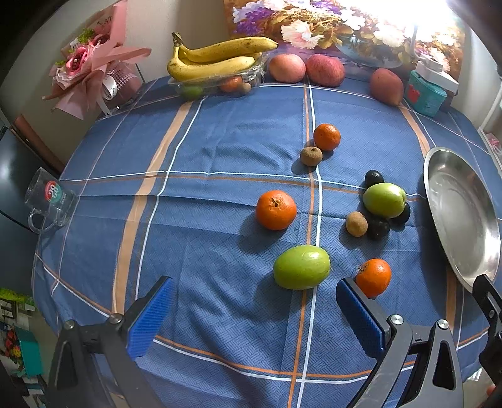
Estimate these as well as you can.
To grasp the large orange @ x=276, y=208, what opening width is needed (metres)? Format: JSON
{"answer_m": 0.038}
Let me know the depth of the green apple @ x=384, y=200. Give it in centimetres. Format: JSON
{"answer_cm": 15.9}
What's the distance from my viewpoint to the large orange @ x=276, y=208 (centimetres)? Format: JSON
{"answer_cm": 17.6}
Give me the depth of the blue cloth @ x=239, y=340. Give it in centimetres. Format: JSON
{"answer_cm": 15.9}
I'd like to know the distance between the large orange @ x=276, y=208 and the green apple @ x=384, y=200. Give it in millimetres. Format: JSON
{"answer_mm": 111}
